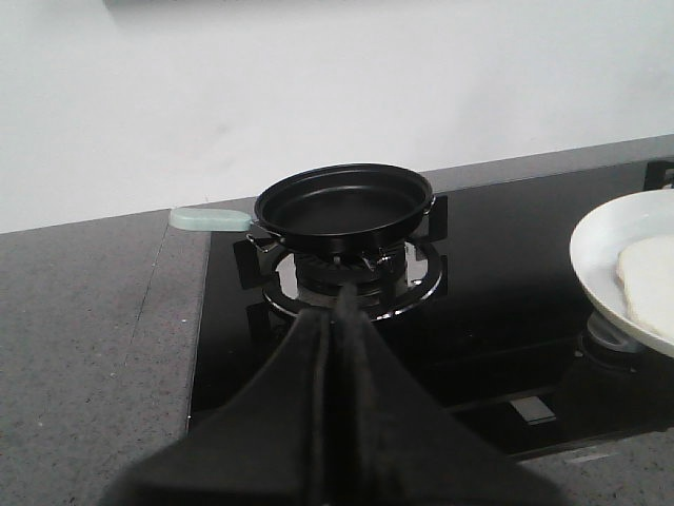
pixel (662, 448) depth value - 31 cm
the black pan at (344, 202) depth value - 54 cm
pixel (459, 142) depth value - 78 cm
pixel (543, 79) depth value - 76 cm
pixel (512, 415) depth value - 34 cm
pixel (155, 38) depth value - 64 cm
